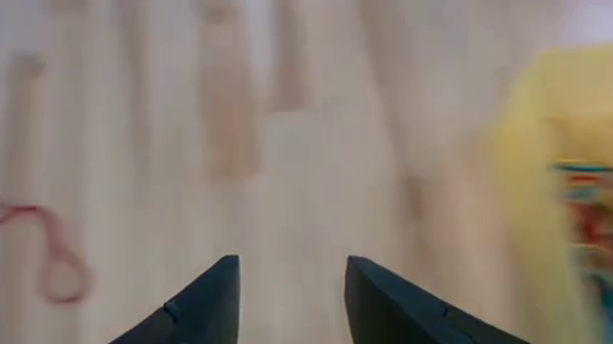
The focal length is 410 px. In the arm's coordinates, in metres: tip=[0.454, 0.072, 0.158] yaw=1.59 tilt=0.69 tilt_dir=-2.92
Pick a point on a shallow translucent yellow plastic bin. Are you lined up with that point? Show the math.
Shallow translucent yellow plastic bin: pixel (595, 80)
Where the gripper would land, going straight down: (319, 313)
Gap right in the picture ~ 0.178 m
Gap up in the picture ~ 0.138 m
Picture right, in the arm's axes = (cos(yaw), sin(yaw)) = (cos(1.59), sin(1.59)) = (-0.019, 1.000)
Picture up, in the arm's axes = (-sin(yaw), cos(yaw)) = (-1.000, -0.019)
Move = gap right * picture right + gap up * picture up = 0.178 * (-0.019, 1.000) + 0.138 * (-1.000, -0.019) = (-0.141, 0.175) m
Goal = tip + move = (0.454, 0.072) + (-0.141, 0.175) = (0.313, 0.247) m
Length of the move = sqrt((-0.141)**2 + 0.175**2) = 0.225 m
Lined up (within 0.02 m)? 0.225 >= 0.02, so no
